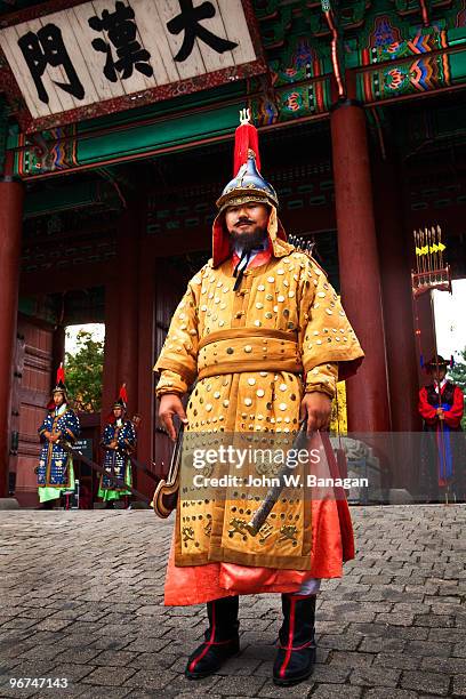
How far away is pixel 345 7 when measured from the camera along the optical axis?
7645 millimetres

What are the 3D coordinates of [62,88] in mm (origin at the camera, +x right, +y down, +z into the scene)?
(-2287, -3495, 8375)

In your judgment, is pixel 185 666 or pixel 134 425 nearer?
pixel 185 666

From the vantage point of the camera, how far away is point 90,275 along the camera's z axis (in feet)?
40.1

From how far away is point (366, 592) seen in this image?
3.03 meters

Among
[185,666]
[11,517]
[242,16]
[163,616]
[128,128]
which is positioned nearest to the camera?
[185,666]

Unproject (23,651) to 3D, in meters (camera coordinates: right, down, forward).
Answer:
(-0.83, 1.20, 2.49)

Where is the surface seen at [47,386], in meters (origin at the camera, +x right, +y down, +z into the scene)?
(-4.17, 0.83, 14.04)

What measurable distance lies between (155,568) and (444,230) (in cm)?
782

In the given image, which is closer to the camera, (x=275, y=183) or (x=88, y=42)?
(x=88, y=42)

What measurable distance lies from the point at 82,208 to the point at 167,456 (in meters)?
5.20

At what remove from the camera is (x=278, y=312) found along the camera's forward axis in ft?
7.77

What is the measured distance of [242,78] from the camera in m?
7.72

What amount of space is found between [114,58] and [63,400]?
469 cm

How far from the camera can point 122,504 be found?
1070 cm

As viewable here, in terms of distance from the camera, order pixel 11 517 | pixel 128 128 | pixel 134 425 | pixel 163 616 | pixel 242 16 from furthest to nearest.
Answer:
1. pixel 134 425
2. pixel 128 128
3. pixel 242 16
4. pixel 11 517
5. pixel 163 616

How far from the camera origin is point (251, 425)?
2.20 m

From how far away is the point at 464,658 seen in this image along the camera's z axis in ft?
7.07

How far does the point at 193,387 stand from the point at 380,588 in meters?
1.44

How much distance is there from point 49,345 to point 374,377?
31.3ft

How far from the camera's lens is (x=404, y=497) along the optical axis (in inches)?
255

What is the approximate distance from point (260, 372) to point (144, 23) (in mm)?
6825
